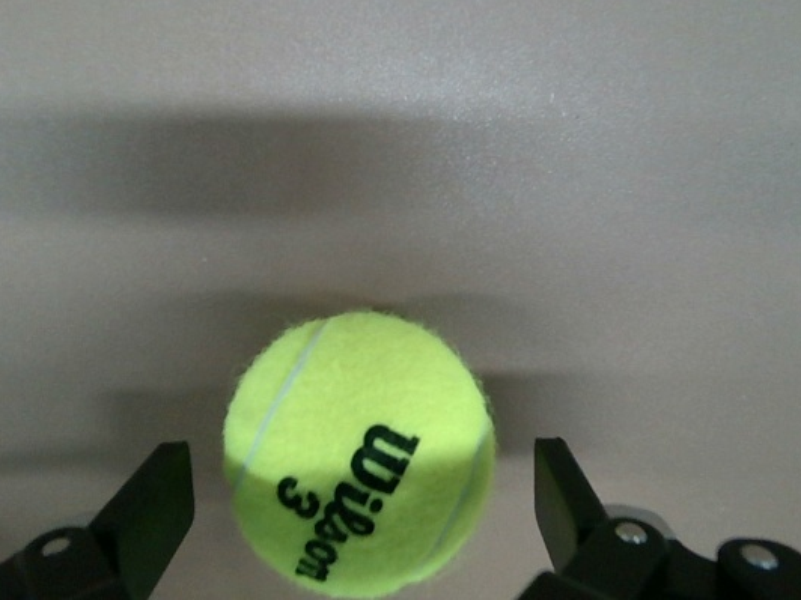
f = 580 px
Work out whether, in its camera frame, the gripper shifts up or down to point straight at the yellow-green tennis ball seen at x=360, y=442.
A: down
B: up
B
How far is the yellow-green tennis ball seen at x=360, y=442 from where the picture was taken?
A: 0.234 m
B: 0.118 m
B
